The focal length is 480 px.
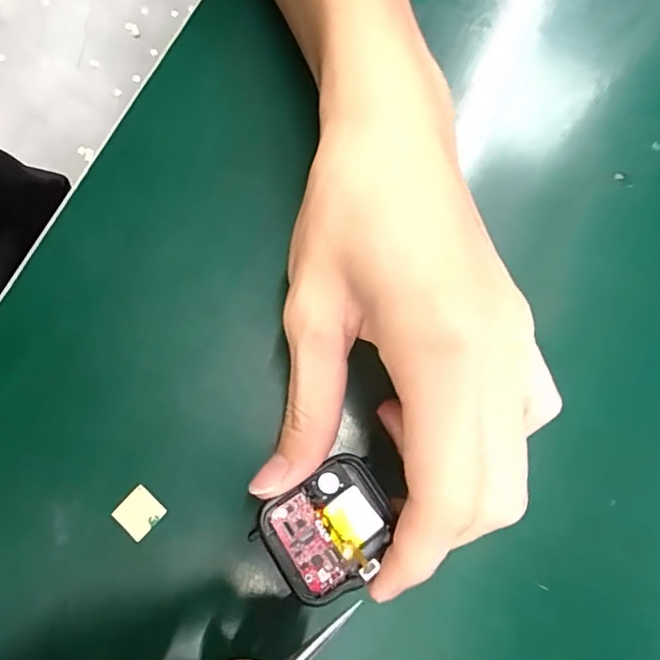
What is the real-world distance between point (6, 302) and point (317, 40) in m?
0.16

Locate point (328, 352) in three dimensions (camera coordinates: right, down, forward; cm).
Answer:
(0.0, 0.8, 16.2)

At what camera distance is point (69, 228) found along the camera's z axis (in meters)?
0.21

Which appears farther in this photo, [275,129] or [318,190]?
[275,129]

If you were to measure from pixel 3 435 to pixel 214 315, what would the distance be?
99mm

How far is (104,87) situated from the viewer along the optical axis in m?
1.14

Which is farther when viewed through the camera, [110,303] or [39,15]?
[39,15]

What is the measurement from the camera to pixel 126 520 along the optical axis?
7.06 inches

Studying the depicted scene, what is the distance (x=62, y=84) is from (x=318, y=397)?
125.9cm

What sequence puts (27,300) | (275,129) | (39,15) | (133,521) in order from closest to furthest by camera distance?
(133,521) < (27,300) < (275,129) < (39,15)

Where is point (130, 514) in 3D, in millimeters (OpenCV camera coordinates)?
(-77, 72, 180)

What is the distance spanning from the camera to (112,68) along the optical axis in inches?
45.50

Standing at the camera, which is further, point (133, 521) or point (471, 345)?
point (133, 521)

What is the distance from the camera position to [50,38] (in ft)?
3.60

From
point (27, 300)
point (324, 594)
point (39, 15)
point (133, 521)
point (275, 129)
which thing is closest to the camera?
point (324, 594)

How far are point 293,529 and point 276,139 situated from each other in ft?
0.57

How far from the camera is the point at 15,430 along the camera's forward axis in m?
0.19

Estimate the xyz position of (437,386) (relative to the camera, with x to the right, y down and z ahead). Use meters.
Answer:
(0.029, 0.015, 0.131)

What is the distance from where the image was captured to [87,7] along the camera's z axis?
115.9cm

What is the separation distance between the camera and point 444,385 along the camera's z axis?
13.1 centimetres

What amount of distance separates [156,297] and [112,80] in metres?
1.19

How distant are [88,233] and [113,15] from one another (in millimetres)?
1280

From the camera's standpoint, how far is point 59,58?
3.589 ft
